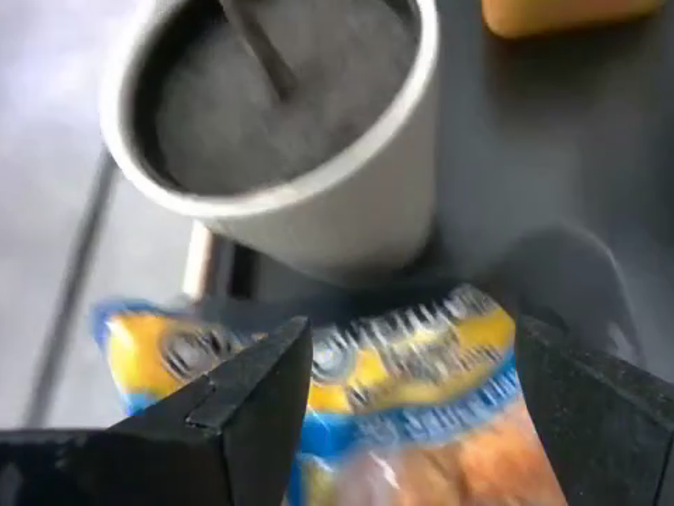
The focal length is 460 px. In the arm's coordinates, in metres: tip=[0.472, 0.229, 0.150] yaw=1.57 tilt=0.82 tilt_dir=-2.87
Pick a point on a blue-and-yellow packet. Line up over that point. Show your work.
Blue-and-yellow packet: at (398, 373)
Going straight down, the gripper lands at: (454, 382)
Offset right in the picture ≈ -0.019 m
Offset up in the picture ≈ 0.003 m
Picture right, in the arm's axes = (cos(yaw), sin(yaw)) = (cos(1.57), sin(1.57)) = (0.001, 1.000)
Picture up, in the arm's axes = (-sin(yaw), cos(yaw)) = (-1.000, 0.001)
Move = offset right · picture right + offset up · picture up = -0.019 · (0.001, 1.000) + 0.003 · (-1.000, 0.001) = (-0.003, -0.019) m
New position = tip + move = (0.472, 0.229) + (-0.003, -0.019) = (0.469, 0.210) m
Distance to move = √((-0.003)² + (-0.019)²) = 0.019 m
Lined up already (within 0.02 m)? 0.019 < 0.02, so yes
